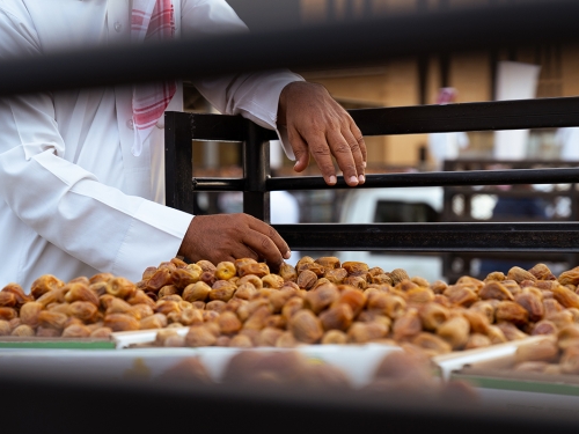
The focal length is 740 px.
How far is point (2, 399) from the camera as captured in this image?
0.65 m

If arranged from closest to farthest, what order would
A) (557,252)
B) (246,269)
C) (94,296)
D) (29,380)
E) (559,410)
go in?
1. (559,410)
2. (29,380)
3. (94,296)
4. (246,269)
5. (557,252)

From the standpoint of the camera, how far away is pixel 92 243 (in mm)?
1477

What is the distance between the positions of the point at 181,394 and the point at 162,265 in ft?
2.01

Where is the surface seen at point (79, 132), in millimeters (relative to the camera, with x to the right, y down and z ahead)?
(-467, -188, 1658)

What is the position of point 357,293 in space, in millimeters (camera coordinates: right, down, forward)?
(66, 74, 716)

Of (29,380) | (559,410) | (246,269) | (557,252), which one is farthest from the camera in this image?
(557,252)

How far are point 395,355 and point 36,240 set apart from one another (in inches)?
47.9

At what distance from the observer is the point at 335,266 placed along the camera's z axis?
1.30m

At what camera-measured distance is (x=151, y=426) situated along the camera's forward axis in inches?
23.1

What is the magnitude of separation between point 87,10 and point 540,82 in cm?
166

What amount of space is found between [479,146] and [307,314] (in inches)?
359

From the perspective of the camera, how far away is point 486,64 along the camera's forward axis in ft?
1.85

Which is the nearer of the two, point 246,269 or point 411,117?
point 246,269

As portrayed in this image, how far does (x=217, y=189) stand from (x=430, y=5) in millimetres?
1210

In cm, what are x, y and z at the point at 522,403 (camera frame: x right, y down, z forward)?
(18, 14, 56)

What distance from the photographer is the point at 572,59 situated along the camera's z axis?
1.73 feet

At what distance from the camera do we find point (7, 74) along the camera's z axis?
705 mm

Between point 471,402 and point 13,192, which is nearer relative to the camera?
point 471,402

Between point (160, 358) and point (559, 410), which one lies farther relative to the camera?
point (160, 358)

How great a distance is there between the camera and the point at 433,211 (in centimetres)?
632

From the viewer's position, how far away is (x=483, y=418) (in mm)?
486

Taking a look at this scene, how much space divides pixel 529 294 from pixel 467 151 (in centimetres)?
830
